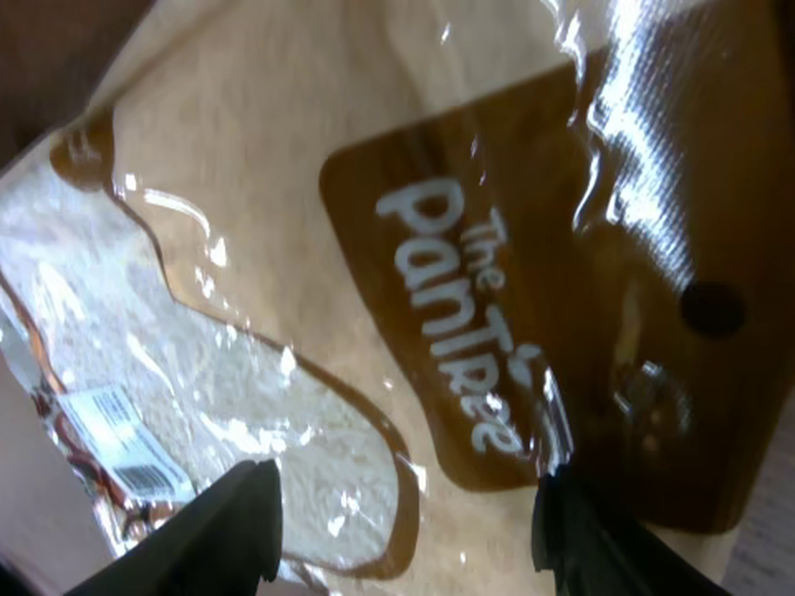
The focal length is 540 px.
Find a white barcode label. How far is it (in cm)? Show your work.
Pixel: (126, 447)
Endpoints: (83, 391), (166, 500)
Size in pixels = sqrt((166 - 83)^2 + (500 - 391)^2) = 137 px
True size: about 4.4 cm
Distance from the camera = focal length * true size / size in pixels = 540 * 4.4 / 137 = 17.3 cm
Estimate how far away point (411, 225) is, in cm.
8.5
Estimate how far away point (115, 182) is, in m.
0.110
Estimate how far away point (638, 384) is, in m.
0.081
